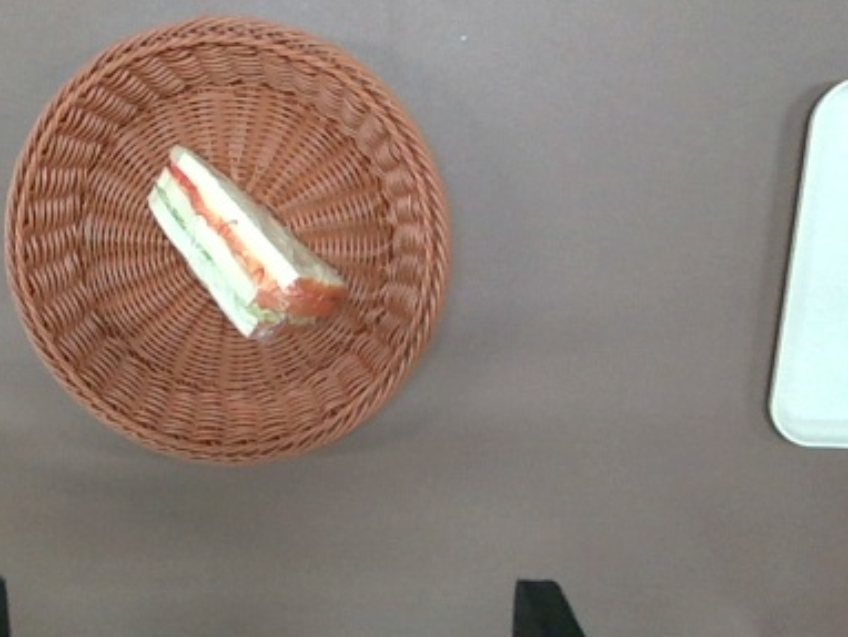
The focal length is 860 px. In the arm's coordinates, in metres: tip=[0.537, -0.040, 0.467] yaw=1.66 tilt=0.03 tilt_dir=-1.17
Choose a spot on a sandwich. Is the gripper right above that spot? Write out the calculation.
Sandwich: at (254, 267)
Where the gripper would land: (326, 292)
Offset right in the picture ≈ -0.041 m
Offset up in the picture ≈ 0.022 m
Picture right, in the arm's axes = (cos(yaw), sin(yaw)) = (cos(1.66), sin(1.66)) = (-0.089, 0.996)
Picture up, in the arm's axes = (-sin(yaw), cos(yaw)) = (-0.996, -0.089)
Move = offset right × picture right + offset up × picture up = -0.041 × (-0.089, 0.996) + 0.022 × (-0.996, -0.089) = (-0.018, -0.043) m
Target = tip + move = (0.537, -0.040) + (-0.018, -0.043) = (0.519, -0.083) m
Distance to move = √((-0.018)² + (-0.043)²) = 0.047 m
Lined up (within 0.02 m)? 0.047 ≥ 0.02, so no
